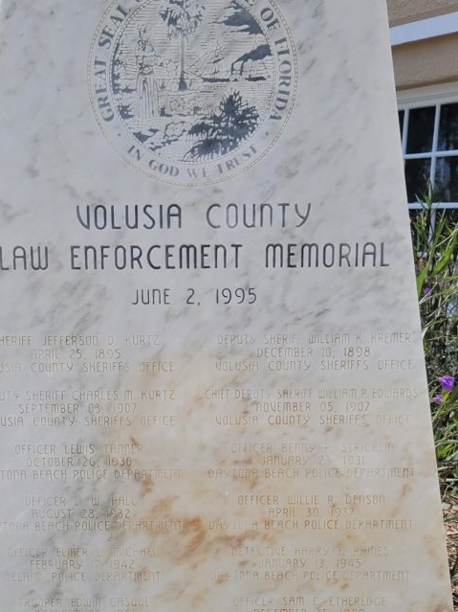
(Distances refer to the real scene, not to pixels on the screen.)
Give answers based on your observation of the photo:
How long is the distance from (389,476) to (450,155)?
4891 millimetres

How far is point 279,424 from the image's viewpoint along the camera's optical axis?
187 cm

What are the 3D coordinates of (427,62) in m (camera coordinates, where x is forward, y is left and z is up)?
(6.21, -1.64, 2.00)

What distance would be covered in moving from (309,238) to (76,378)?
713mm

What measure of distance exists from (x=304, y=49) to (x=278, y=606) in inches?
57.3

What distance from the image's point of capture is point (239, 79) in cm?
186

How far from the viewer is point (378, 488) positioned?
187 cm

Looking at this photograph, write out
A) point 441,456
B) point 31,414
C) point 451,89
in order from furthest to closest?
1. point 451,89
2. point 441,456
3. point 31,414

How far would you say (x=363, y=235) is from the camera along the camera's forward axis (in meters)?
1.87

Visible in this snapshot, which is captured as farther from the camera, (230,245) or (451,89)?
(451,89)

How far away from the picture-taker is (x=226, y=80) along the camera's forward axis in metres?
1.86

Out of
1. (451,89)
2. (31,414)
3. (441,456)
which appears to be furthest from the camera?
(451,89)

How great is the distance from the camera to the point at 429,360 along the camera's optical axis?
143 inches

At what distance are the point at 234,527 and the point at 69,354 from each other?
25.3 inches

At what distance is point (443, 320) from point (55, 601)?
2352 millimetres

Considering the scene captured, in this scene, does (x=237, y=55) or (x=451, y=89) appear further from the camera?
(x=451, y=89)

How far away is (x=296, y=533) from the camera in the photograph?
187 centimetres

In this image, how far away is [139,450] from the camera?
185 centimetres

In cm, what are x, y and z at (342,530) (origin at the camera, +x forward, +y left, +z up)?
(187, -31, -60)

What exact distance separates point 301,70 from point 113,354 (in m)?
0.87

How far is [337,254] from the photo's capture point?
187 cm

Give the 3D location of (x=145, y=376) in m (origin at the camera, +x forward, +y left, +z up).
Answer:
(1.85, 0.22, -0.19)

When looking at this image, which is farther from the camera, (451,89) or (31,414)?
(451,89)
